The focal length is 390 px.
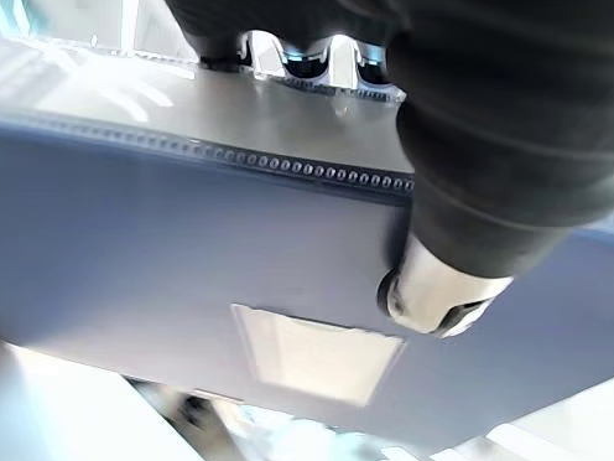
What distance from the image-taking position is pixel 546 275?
9.9cm

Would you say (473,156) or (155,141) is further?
(155,141)

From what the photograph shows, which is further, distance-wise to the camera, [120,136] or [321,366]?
[321,366]

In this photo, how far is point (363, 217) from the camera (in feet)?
0.33

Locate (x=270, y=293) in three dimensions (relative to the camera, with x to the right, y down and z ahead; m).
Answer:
(-0.013, 0.022, 0.141)

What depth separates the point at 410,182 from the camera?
0.09m

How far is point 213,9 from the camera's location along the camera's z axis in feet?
0.28

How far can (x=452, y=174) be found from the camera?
2.50 inches

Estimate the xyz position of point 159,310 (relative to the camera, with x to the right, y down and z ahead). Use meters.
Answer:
(-0.064, 0.035, 0.177)

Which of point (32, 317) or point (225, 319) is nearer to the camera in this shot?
point (225, 319)

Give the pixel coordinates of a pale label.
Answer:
(316, 355)

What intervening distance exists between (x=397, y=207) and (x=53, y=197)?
101 mm

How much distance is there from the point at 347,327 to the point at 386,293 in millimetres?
39

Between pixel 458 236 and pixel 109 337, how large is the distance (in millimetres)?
213

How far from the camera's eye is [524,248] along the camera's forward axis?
70mm

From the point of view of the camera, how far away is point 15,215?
139 mm

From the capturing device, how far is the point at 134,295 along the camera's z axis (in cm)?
17.0

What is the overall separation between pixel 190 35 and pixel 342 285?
0.264ft
